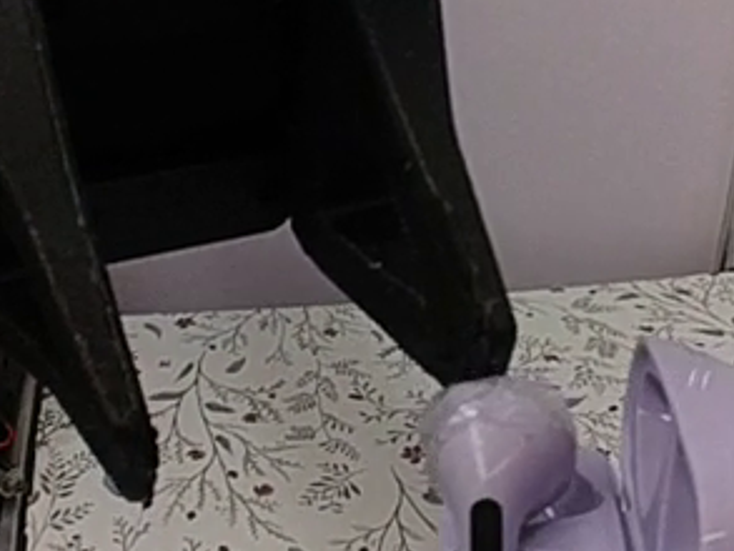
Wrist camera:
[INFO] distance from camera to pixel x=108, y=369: 0.092 metres
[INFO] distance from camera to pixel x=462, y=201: 0.114 metres
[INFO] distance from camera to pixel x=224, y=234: 0.171 metres
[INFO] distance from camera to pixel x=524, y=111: 0.801 metres
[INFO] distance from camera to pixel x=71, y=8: 0.129 metres
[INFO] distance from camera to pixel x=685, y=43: 0.817 metres
